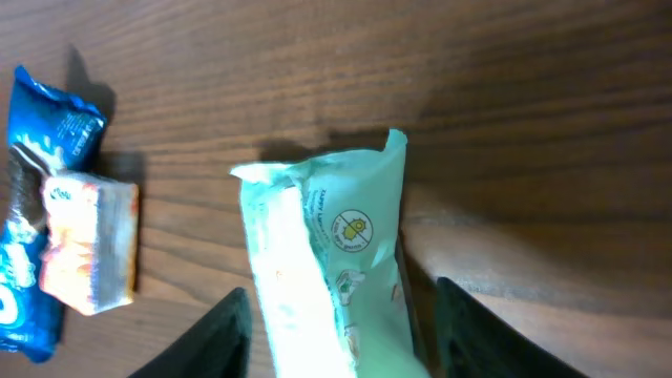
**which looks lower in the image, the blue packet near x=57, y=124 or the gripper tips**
In the image, the gripper tips appear lower than the blue packet near x=57, y=124.

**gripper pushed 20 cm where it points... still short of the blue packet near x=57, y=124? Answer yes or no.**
no

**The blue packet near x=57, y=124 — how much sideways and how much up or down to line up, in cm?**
Go 16.3 cm to the left and 2.3 cm up.

